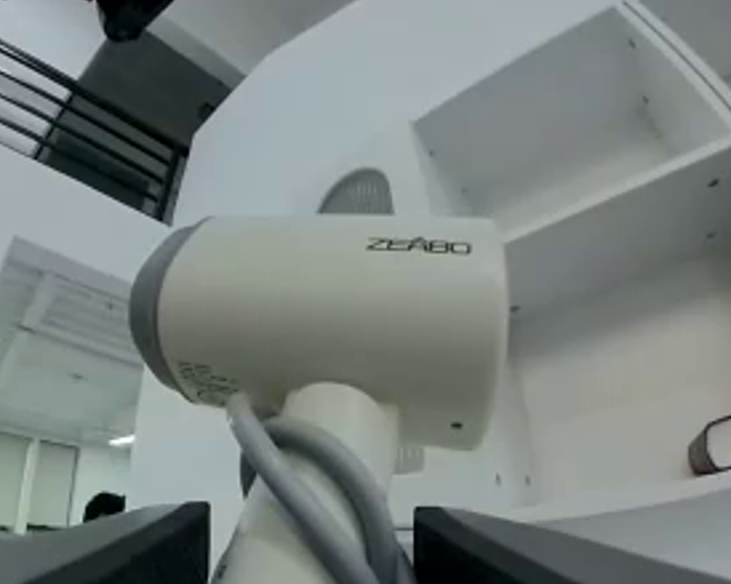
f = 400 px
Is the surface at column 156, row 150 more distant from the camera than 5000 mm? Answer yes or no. no
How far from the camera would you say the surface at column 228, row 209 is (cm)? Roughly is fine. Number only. 173
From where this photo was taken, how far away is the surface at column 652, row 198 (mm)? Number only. 433
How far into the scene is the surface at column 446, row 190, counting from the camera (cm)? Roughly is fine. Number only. 70
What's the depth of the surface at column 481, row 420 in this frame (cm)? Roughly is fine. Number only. 10
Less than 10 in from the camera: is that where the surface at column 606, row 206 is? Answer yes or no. no
